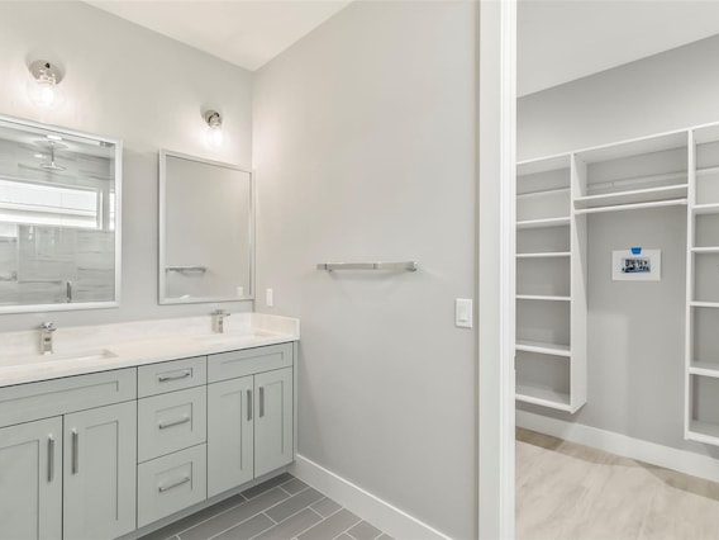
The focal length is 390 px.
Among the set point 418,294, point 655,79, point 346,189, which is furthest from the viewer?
point 655,79

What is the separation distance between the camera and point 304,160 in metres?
2.46

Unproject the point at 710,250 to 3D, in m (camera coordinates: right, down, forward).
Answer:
(2.01, -0.11, 2.22)

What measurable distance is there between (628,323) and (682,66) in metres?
1.75

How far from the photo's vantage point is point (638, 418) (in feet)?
8.92

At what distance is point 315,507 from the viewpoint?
6.98 feet

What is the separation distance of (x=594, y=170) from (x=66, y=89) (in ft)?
11.4

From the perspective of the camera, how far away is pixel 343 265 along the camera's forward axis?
211cm

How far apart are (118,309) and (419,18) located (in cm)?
224

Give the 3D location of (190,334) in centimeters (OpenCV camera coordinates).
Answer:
(-110, 42, 254)

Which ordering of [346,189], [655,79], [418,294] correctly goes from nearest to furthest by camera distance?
[418,294] → [346,189] → [655,79]

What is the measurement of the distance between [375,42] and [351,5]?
327mm

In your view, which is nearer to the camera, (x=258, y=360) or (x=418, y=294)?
(x=418, y=294)

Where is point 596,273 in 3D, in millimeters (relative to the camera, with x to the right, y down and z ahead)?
(1798, 24, 2933)

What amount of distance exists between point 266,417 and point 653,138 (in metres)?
2.95

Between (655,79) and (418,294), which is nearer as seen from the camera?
(418,294)

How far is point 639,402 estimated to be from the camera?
8.92ft

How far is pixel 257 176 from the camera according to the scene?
284cm

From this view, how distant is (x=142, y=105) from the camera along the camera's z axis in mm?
2360

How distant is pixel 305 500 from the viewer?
2.20 metres

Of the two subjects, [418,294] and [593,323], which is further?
[593,323]

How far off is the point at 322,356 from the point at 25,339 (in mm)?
1497

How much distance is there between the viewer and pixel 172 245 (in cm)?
247
